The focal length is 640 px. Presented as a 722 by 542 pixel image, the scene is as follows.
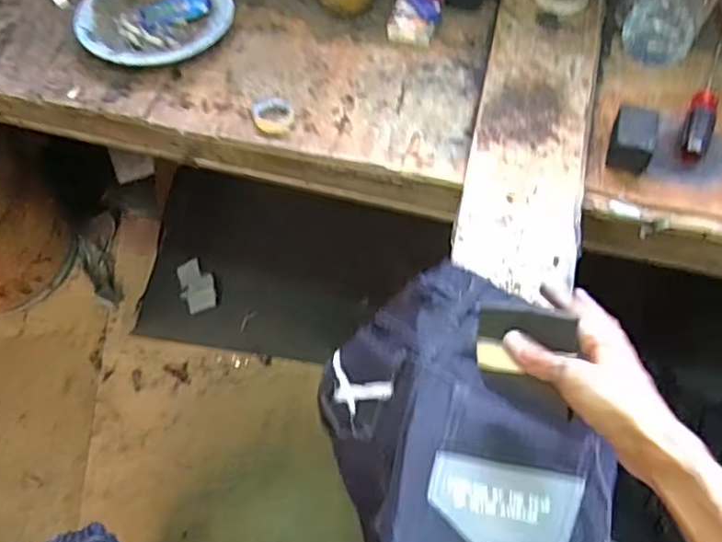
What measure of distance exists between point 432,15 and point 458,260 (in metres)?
0.39

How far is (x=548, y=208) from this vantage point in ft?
2.25

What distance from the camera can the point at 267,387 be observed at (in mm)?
1515

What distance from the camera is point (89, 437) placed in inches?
58.33

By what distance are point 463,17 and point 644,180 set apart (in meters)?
0.36

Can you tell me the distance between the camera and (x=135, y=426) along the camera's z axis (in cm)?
149.3

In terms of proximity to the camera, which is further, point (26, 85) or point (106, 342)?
point (106, 342)

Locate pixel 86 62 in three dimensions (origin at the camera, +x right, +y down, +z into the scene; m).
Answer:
(-0.356, -0.271, 0.829)

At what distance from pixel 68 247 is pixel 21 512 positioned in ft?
2.25

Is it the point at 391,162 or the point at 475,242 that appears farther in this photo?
the point at 391,162

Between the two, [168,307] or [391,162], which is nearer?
[391,162]

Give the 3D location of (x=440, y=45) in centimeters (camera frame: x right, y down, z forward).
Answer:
(10.7, -30.5, 86.5)

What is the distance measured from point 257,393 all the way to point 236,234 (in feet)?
1.29

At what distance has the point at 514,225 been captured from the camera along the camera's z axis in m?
0.67

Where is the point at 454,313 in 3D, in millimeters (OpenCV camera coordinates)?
(88, 40, 599)

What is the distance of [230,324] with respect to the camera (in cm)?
156.3

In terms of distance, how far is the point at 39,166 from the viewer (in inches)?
57.54

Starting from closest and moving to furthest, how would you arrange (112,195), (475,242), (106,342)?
1. (475,242)
2. (106,342)
3. (112,195)

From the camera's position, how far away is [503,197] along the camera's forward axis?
696 millimetres

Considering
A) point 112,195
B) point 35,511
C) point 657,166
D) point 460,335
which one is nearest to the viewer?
point 460,335

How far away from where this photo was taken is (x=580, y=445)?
0.53m

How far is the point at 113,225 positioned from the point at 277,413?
72.0cm

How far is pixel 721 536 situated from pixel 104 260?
162.3 cm
